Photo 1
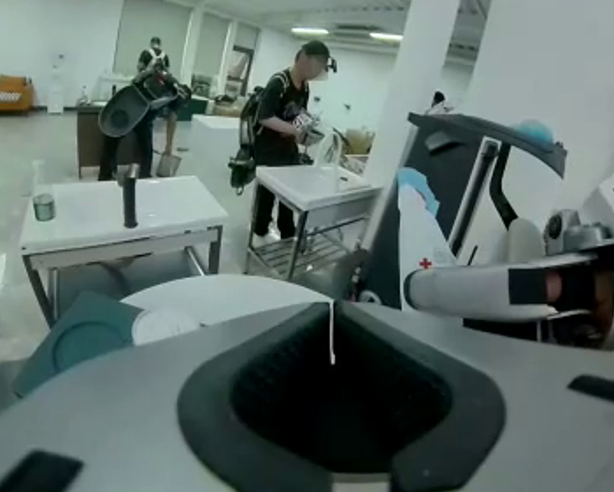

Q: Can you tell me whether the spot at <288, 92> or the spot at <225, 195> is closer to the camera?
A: the spot at <288, 92>
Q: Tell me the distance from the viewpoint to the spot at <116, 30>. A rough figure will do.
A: 365 cm
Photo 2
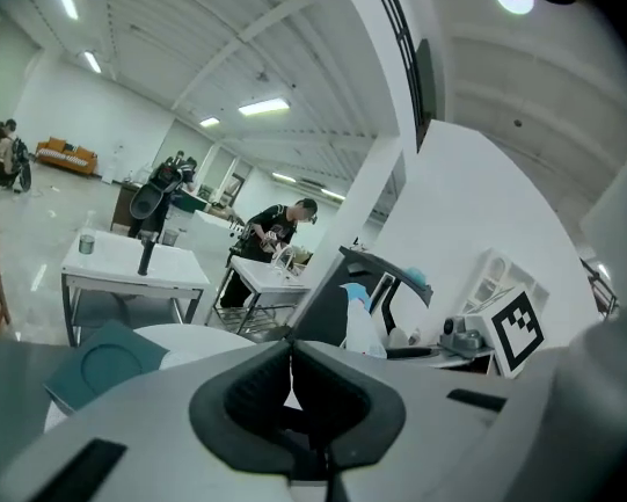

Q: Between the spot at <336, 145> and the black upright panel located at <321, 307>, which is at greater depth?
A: the spot at <336, 145>
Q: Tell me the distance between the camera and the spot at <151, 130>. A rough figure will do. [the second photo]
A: 323 cm
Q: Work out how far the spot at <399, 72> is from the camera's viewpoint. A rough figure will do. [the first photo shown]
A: 144 cm
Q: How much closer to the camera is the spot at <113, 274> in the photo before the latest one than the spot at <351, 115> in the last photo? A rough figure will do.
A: 98 cm
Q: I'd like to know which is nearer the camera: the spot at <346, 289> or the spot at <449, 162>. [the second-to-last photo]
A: the spot at <449, 162>
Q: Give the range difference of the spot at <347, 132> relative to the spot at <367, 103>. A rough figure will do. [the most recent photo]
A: 82 cm
